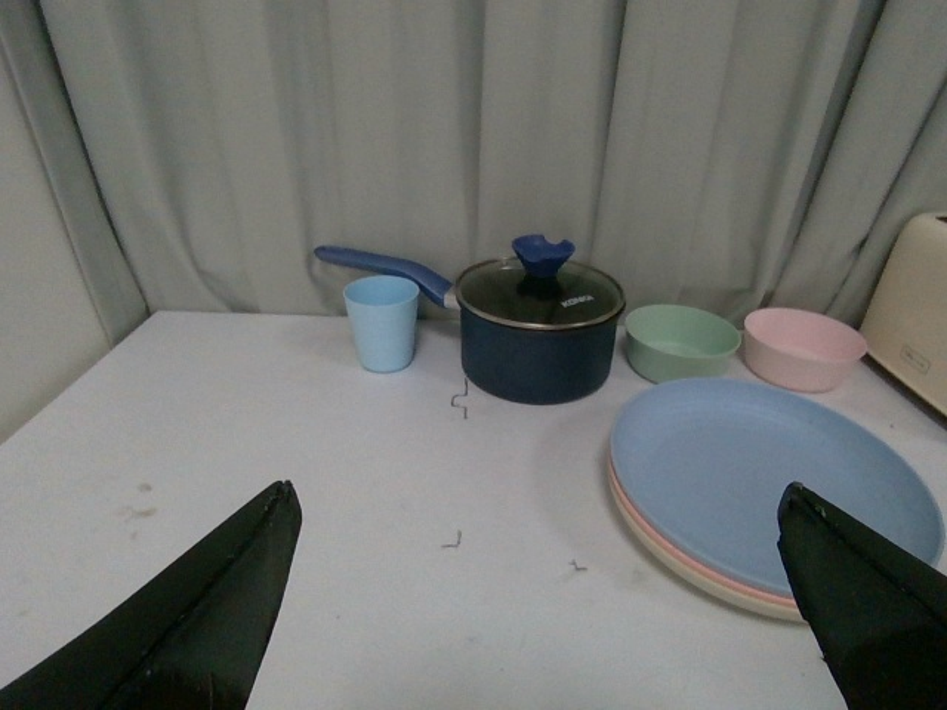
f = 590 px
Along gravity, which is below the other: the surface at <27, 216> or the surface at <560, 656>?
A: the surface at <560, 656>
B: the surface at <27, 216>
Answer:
A
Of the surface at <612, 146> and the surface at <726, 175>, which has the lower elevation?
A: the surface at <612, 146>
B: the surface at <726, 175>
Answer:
B
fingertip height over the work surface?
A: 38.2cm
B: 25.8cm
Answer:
B
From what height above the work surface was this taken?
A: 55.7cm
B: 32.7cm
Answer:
B
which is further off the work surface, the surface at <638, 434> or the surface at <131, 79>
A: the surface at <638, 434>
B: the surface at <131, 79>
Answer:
B
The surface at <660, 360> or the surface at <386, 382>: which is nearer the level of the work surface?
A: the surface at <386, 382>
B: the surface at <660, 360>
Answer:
A
